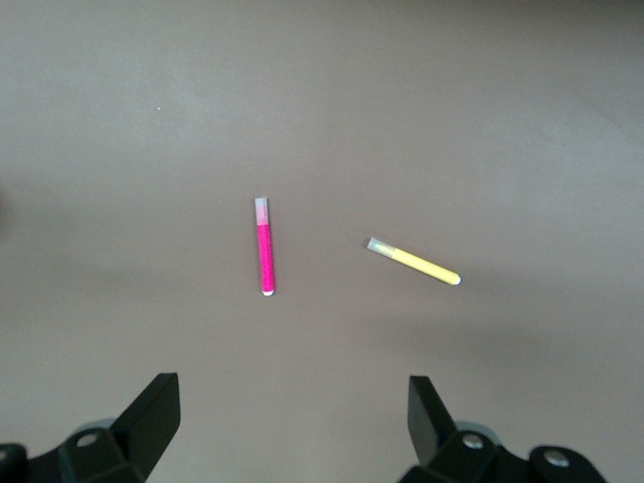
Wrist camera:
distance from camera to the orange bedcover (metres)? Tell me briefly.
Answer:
I can't find the orange bedcover in this picture.
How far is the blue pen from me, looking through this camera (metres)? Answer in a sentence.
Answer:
This image doesn't seem to have a blue pen in it.
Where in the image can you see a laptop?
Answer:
I don't see any laptop in this image.
0.4 meters — is the surface at [326, 190] closer than that to the camera? True or false?
Answer:
False.
Point to a magenta-pink pen.
Answer:
[267, 247]
